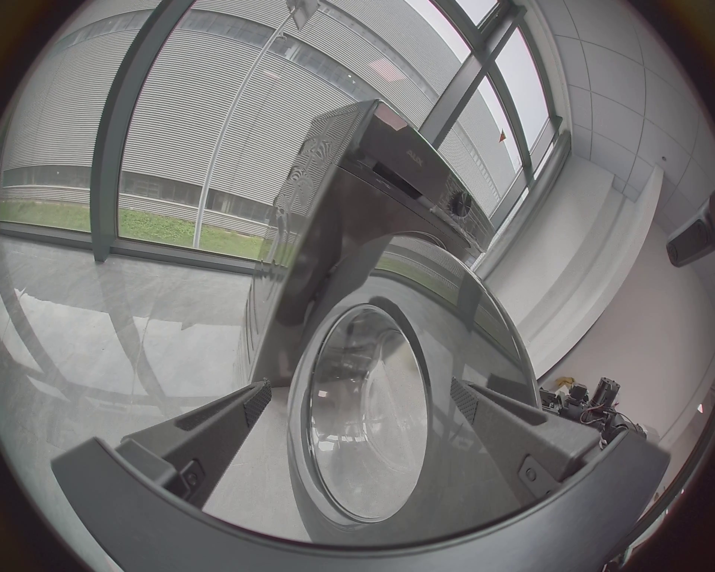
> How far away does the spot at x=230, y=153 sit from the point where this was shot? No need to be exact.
It's about 67 cm away.
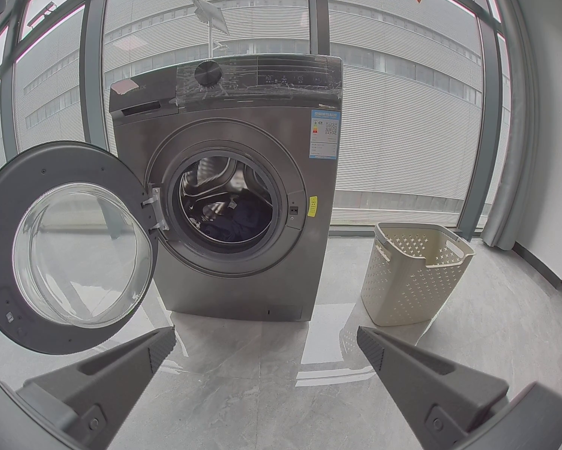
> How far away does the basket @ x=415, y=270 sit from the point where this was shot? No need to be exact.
It's about 55 cm away.
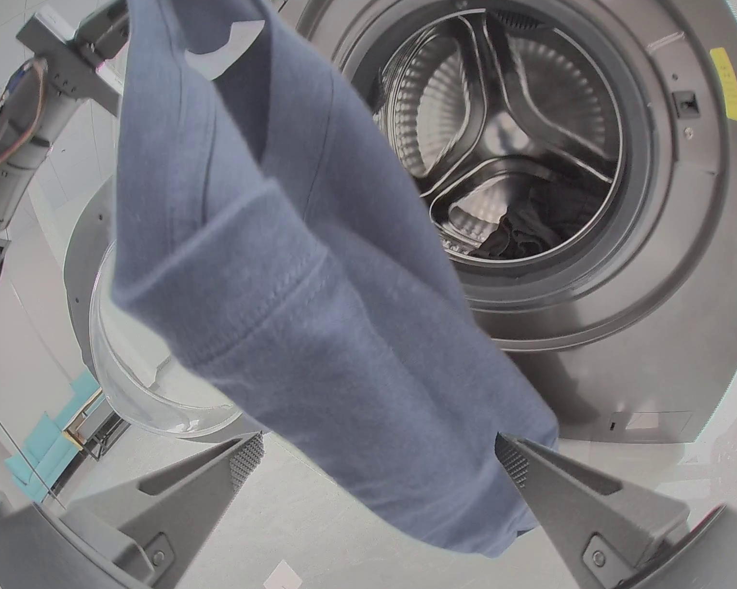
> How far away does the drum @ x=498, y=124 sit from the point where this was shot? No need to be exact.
It's about 37 cm away.
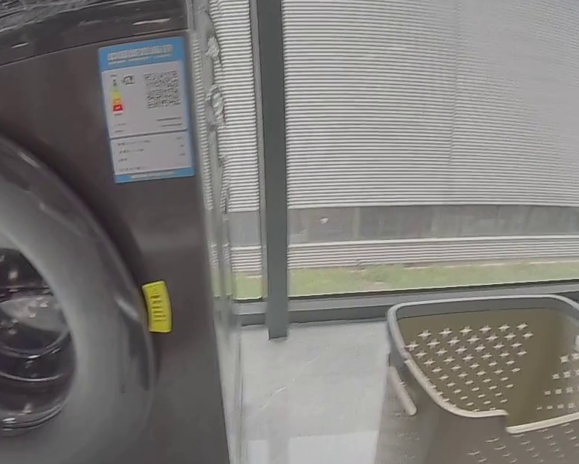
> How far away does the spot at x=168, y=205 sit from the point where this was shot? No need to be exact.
It's about 31 cm away.
